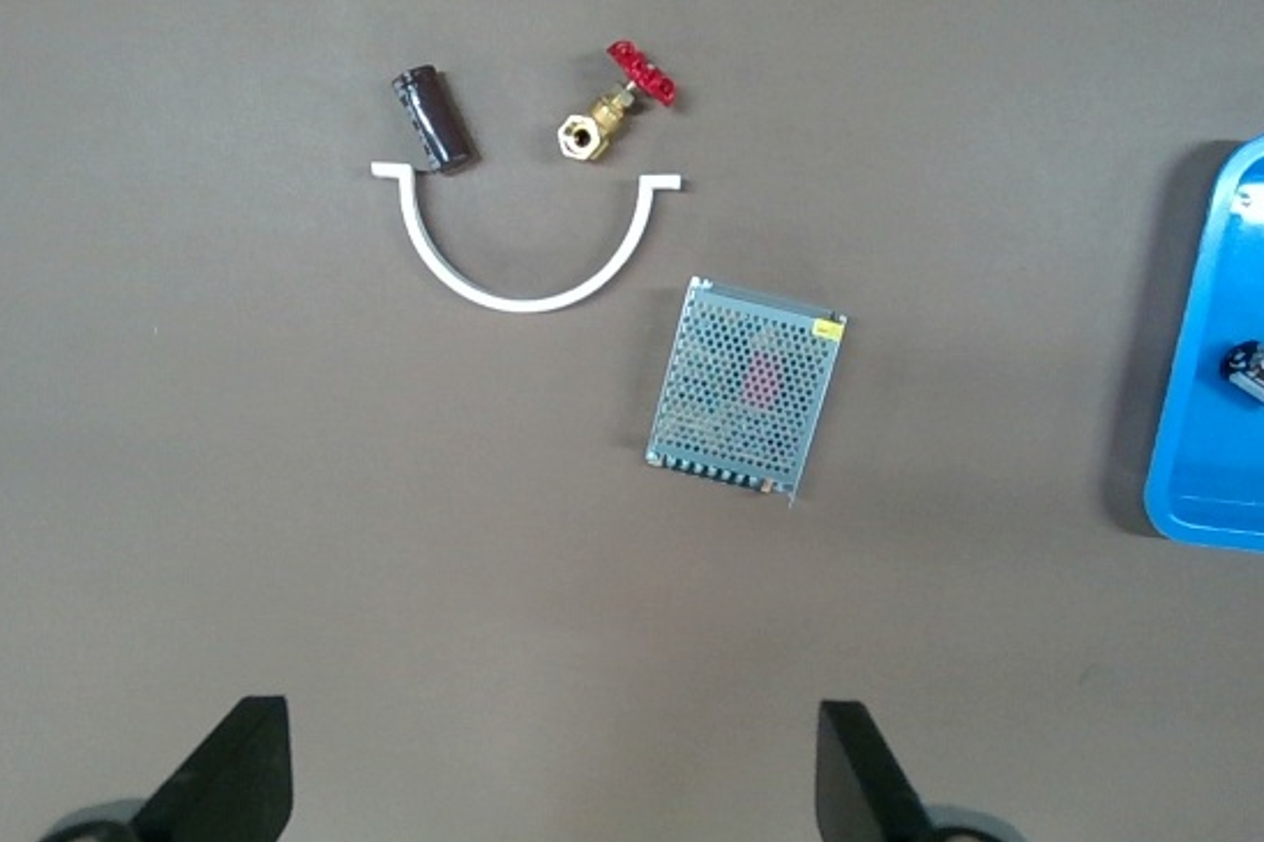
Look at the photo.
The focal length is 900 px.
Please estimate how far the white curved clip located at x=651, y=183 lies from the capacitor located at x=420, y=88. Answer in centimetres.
Approximately 15.6 cm.

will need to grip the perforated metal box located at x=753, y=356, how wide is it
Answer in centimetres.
Approximately 10.1 cm.

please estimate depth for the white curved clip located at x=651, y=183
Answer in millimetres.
Approximately 569 mm.

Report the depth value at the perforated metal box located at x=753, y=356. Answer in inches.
Approximately 22.6 in.

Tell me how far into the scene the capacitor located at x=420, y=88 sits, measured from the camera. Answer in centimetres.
Approximately 55.8 cm.

